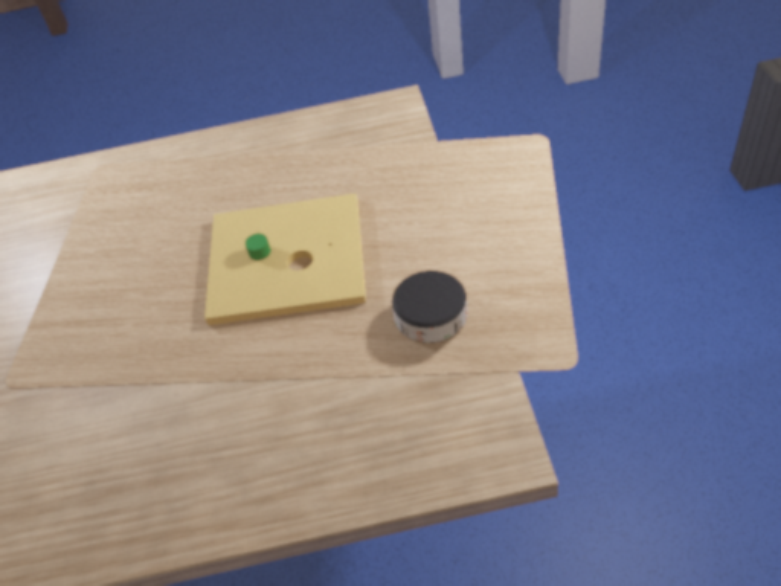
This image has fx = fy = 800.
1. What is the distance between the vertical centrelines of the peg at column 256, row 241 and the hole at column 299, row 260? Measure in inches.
2.2in
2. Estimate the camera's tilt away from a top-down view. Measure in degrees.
41°
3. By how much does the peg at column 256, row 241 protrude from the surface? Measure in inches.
0.8in
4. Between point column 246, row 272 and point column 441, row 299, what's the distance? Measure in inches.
10.0in
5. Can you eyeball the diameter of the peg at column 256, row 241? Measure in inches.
1.2in
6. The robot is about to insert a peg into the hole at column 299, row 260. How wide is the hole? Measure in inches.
1.4in
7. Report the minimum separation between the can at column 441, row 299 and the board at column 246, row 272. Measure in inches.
1.5in
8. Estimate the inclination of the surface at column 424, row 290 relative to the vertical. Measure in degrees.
90°
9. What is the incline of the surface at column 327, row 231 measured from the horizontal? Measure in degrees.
0°
